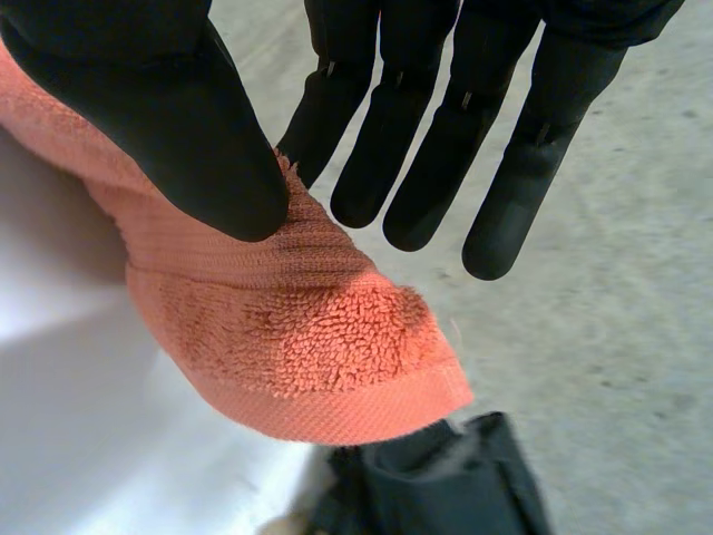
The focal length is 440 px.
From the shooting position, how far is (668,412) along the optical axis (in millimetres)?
554

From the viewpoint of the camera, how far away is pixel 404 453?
26.7 cm

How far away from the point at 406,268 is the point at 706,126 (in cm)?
38.3

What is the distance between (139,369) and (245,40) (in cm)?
53.3

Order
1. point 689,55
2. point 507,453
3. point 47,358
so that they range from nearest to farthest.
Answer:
point 47,358 → point 507,453 → point 689,55

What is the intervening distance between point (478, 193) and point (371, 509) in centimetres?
43.4

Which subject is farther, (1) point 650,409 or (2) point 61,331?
(1) point 650,409

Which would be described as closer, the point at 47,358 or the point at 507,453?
the point at 47,358

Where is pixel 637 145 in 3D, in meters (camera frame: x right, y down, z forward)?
(0.335, -0.139, 0.511)

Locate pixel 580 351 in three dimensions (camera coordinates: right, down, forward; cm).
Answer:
(29.8, 11.4, 56.9)

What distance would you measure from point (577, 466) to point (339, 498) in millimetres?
488

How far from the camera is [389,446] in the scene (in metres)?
0.264

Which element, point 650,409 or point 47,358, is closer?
point 47,358

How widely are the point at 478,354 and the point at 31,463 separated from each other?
20.75 inches

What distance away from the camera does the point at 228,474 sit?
0.259 m

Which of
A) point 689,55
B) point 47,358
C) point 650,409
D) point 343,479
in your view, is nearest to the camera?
point 47,358

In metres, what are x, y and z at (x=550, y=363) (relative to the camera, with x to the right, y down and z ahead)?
(0.264, 0.133, 0.582)

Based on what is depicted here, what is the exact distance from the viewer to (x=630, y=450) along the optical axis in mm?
576

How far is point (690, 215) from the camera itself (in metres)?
0.509

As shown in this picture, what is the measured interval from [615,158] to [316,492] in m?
0.492

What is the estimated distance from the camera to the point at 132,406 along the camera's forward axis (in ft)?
0.757

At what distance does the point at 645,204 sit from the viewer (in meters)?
0.519

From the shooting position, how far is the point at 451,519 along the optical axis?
0.207 m
